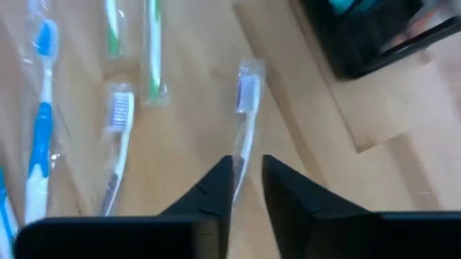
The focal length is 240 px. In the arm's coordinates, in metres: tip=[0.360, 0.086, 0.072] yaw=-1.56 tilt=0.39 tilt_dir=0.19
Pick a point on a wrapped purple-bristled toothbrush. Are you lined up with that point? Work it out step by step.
Wrapped purple-bristled toothbrush: at (245, 129)
Going straight down, the gripper lands at: (249, 150)
Gap right in the picture ≈ -0.004 m
Gap up in the picture ≈ 0.018 m
Picture right, in the arm's axes = (cos(yaw), sin(yaw)) = (cos(-1.56), sin(-1.56)) = (0.011, -1.000)
Picture up, in the arm's axes = (-sin(yaw), cos(yaw)) = (1.000, 0.011)
Move = gap right * picture right + gap up * picture up = -0.004 * (0.011, -1.000) + 0.018 * (1.000, 0.011) = (0.018, 0.004) m
New position = tip + move = (0.360, 0.086) + (0.018, 0.004) = (0.378, 0.090) m
Length of the move = sqrt(0.018^2 + 0.004^2) = 0.018 m
Lined up (within 0.02 m)? 0.018 < 0.02, so yes
